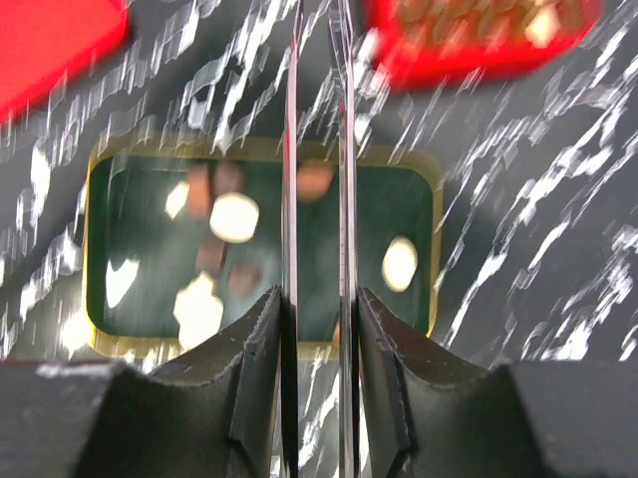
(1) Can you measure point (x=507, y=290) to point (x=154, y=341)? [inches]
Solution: They're about 13.8 inches apart.
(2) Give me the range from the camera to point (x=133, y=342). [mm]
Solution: I'd estimate 360 millimeters.
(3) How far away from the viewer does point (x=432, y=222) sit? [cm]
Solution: Roughly 38.5 centimeters.
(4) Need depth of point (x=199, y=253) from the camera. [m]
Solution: It's roughly 0.364 meters from the lens.
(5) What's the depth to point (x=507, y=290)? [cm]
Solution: Its depth is about 39.6 centimeters.
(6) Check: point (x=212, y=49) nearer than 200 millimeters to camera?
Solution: no
